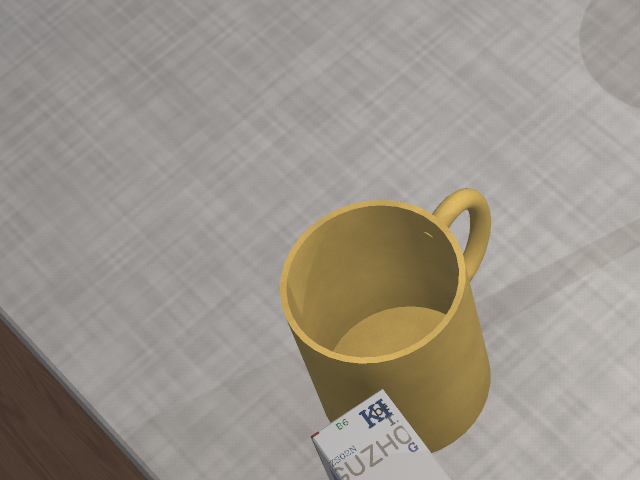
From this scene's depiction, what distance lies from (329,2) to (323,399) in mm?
264

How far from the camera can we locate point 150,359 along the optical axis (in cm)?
98.3

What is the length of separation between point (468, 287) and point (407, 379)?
49 millimetres

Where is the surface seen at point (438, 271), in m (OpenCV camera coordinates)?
(0.056, 0.015, 0.922)

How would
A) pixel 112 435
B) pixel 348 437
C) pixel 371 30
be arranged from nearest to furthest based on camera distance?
pixel 348 437 → pixel 112 435 → pixel 371 30

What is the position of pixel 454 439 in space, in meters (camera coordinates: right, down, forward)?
(0.064, 0.094, 0.927)

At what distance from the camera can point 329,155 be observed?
1.028 meters

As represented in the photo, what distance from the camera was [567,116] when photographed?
101.2 cm

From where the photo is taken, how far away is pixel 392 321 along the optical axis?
37.96 inches

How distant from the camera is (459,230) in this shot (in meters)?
0.989

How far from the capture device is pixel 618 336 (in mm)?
942

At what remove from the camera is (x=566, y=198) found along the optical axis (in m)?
0.987

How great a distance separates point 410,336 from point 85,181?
208 mm

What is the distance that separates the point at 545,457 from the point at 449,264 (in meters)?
0.102

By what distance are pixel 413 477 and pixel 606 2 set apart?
1.110ft

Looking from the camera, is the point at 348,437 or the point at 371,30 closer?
the point at 348,437

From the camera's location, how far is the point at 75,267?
3.349 feet

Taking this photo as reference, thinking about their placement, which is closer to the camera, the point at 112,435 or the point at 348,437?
the point at 348,437

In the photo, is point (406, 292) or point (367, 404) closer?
point (367, 404)

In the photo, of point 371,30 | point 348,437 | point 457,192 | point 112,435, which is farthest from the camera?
point 371,30

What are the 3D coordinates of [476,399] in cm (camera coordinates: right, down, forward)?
(7.4, 7.5, 92.1)

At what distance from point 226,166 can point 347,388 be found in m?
0.203

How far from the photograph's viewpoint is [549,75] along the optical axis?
102.8 centimetres
